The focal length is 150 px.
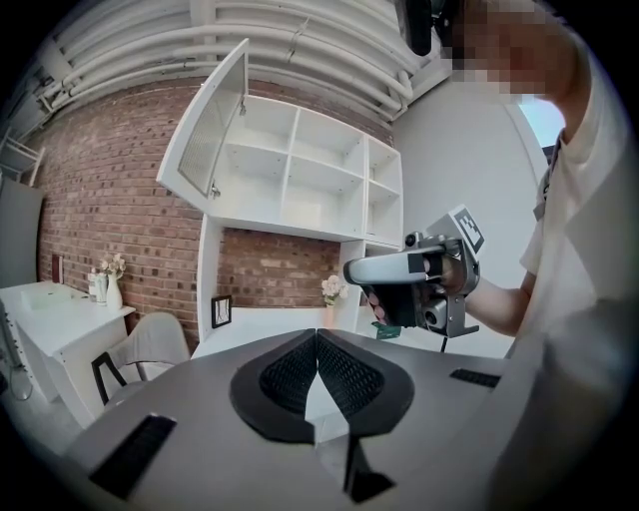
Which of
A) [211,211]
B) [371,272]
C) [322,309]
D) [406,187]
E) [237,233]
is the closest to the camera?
[371,272]

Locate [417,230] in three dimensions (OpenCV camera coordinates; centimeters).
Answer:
(76.7, -19.8, 102.7)

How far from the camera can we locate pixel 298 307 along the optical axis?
929 mm

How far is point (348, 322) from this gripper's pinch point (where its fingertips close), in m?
0.733

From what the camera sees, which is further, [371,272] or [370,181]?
[370,181]

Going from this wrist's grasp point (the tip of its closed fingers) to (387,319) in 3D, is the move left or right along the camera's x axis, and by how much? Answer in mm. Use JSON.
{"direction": "right", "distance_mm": 79}

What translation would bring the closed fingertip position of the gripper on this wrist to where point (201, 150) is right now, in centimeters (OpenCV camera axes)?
(-33.7, -35.2, 19.8)

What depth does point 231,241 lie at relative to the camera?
772mm

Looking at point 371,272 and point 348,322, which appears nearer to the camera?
point 371,272

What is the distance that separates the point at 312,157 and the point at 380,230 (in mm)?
657

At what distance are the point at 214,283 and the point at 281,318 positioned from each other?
1.333 feet

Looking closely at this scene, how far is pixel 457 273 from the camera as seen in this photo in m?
0.128

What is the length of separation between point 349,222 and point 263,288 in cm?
63.3

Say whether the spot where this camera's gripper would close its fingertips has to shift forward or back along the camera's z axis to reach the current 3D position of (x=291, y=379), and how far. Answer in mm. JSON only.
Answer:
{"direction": "back", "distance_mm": 37}

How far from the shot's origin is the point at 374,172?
103.6 cm

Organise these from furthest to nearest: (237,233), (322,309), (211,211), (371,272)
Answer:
1. (322,309)
2. (237,233)
3. (211,211)
4. (371,272)

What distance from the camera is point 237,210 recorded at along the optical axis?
711 mm

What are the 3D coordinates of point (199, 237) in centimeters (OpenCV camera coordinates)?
(-65.8, -10.3, 70.5)

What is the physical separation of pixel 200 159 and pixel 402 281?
1.799ft

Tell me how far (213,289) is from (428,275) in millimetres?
807

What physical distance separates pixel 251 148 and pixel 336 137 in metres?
0.547

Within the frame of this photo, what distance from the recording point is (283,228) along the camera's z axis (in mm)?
646

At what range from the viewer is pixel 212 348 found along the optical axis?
0.463 meters

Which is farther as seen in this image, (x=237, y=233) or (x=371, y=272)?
(x=237, y=233)

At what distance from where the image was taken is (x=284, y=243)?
88.6 cm

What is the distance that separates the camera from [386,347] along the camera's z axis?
74mm

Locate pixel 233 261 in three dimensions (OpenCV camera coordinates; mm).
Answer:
(-477, 36, 780)
